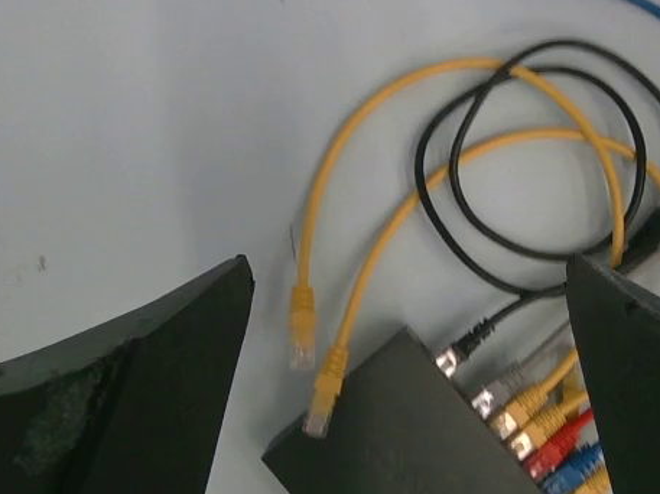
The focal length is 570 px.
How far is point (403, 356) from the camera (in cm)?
28.7
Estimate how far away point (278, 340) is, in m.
0.309
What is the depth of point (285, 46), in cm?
31.8
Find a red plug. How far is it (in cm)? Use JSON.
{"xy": [553, 454], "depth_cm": 29.3}
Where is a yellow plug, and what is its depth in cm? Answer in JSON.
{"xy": [328, 383], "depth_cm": 26.9}
